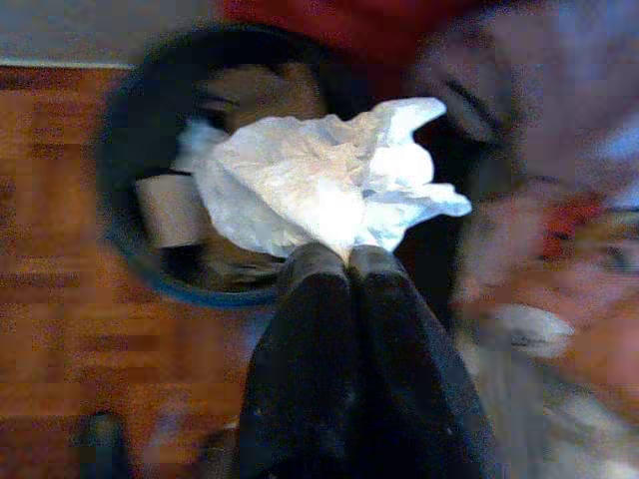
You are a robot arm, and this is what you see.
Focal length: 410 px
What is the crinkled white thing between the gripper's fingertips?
a crumpled piece of tissue or thin paper
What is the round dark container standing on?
a wooden parquet floor
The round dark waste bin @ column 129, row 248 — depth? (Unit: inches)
15.0 inches
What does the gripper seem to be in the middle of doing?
throwing away rubbish
